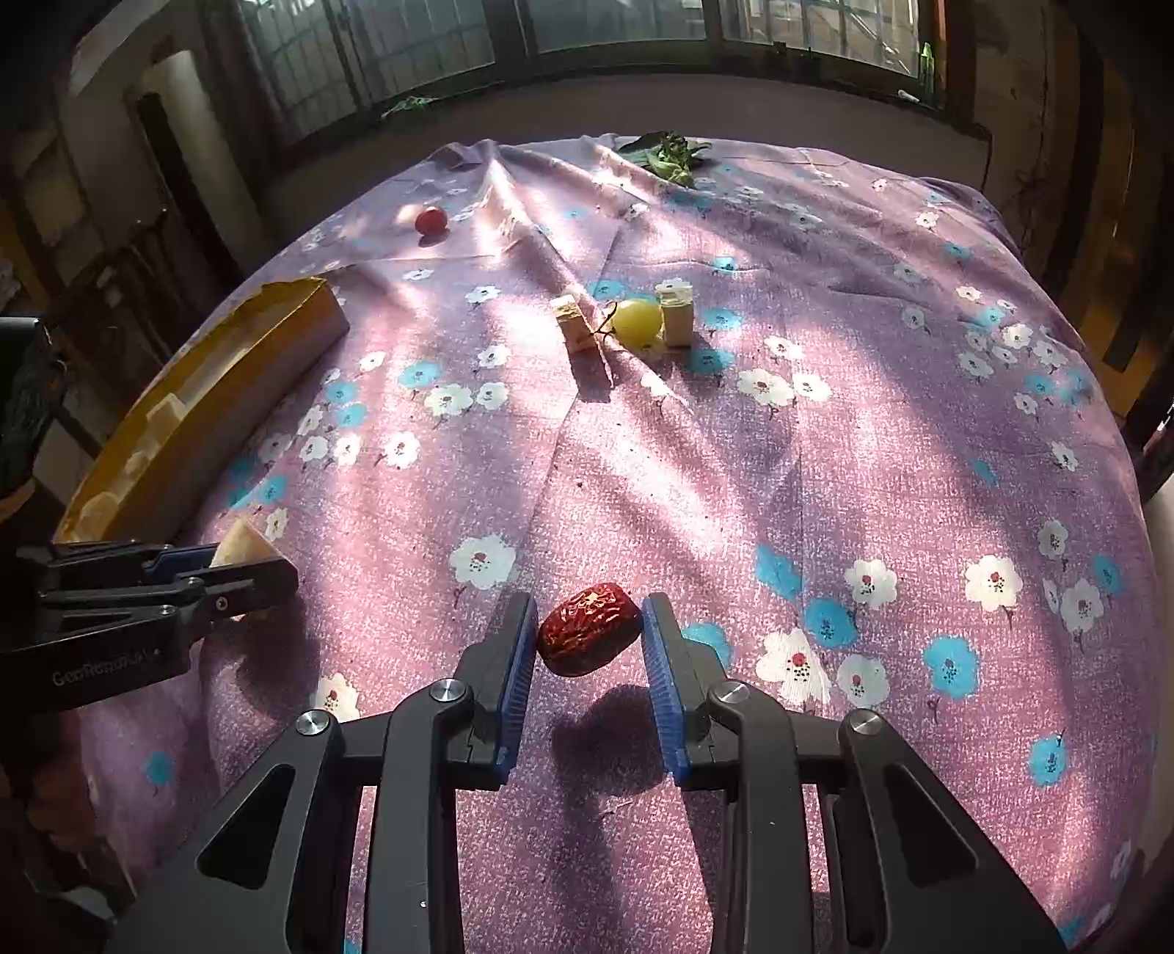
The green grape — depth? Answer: 20.5 centimeters
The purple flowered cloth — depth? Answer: 16.2 centimeters
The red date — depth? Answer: 11.2 centimeters
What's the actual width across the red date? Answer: 2.1 centimeters
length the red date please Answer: 2.9 centimeters
